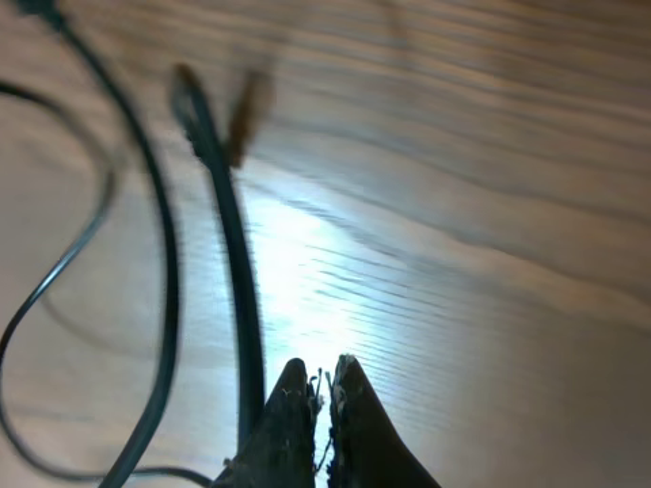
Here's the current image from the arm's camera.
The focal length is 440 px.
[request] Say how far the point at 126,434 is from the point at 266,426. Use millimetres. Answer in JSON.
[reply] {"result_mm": 290}
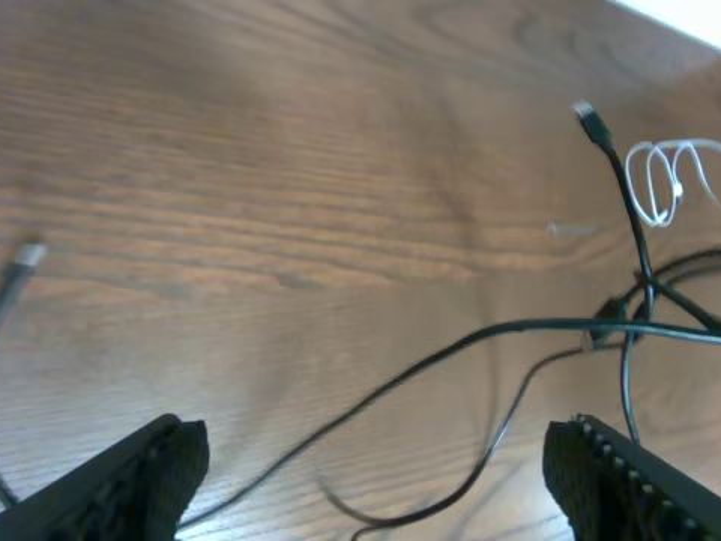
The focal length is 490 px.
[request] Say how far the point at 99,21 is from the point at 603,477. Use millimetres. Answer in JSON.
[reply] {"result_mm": 364}
